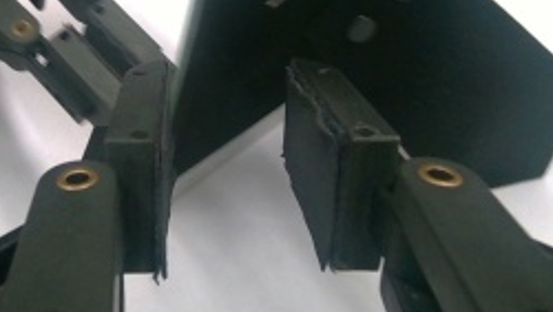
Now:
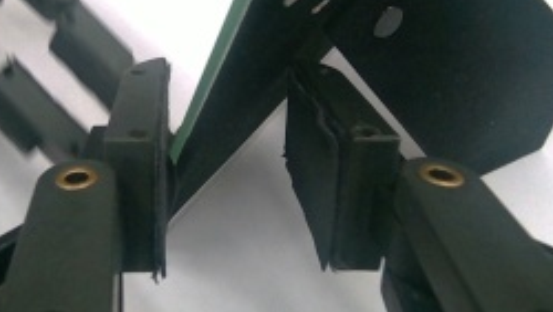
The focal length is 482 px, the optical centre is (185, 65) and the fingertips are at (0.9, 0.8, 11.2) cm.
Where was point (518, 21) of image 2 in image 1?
[500, 45]
